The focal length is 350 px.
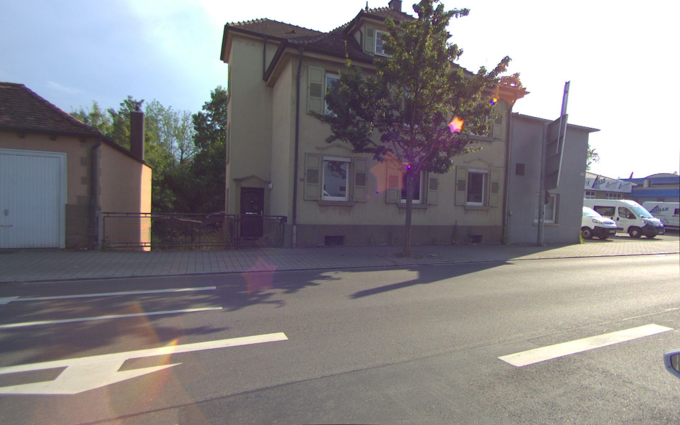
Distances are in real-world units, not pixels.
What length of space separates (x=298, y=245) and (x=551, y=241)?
1203cm

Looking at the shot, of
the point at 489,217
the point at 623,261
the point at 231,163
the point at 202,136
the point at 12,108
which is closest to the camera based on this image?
the point at 12,108

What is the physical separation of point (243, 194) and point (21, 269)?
8380 millimetres

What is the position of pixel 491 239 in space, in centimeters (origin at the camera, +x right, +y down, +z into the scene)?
(662, 106, 1552)

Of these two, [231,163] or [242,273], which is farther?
[231,163]

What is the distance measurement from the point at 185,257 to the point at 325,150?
5.82m

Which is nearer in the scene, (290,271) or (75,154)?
(290,271)

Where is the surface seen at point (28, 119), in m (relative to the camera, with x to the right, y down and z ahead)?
(-8.43, -2.45, 9.36)

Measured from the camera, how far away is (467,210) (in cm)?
1502

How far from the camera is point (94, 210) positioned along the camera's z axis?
995cm

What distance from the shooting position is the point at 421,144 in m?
11.2

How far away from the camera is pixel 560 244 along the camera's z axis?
50.6ft

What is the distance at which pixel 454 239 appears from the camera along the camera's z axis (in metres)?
14.7

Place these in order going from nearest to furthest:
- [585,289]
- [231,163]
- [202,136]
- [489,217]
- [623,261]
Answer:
[585,289] → [623,261] → [231,163] → [489,217] → [202,136]

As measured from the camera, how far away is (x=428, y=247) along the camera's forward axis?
12737mm

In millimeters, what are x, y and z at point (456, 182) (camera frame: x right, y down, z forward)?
(4783, -1327, 14629)

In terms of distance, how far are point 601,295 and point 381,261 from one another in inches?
196

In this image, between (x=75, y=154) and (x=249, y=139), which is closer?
(x=75, y=154)

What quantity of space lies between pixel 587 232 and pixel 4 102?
26420 mm

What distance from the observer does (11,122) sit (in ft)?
29.6

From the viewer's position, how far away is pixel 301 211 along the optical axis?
1225 cm

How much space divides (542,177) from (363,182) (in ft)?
27.5

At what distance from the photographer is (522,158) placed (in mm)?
16051
